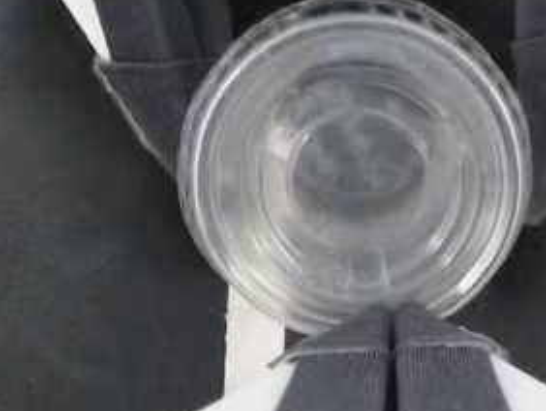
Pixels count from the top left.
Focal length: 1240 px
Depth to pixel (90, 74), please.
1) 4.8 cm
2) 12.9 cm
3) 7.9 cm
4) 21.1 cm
4
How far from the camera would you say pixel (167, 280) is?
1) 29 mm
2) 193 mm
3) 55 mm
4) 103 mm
2
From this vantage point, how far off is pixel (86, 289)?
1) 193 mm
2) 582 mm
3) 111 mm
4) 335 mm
1
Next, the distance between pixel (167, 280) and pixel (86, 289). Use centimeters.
1.2 cm.
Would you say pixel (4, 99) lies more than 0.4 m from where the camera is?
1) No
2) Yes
1
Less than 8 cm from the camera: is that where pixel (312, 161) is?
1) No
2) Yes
1
